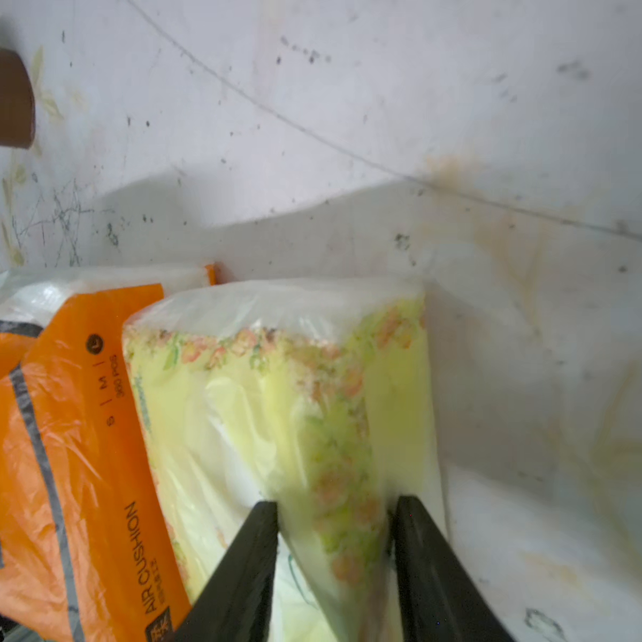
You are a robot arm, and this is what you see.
Filling the blank in 'the pale yellow-green tissue pack at pixel (281, 373) is to the ___ of the orange pack at pixel (39, 429)', which word makes it false, left or right?
Left
If the orange pack at pixel (39, 429) were shoved to the right across the picture, would it head toward the edge or the middle?
The middle
Advising a photographer using on-camera flash on two matching objects: which risks being overexposed, the pale yellow-green tissue pack at pixel (281, 373) or the orange pack at pixel (39, 429)?
The pale yellow-green tissue pack
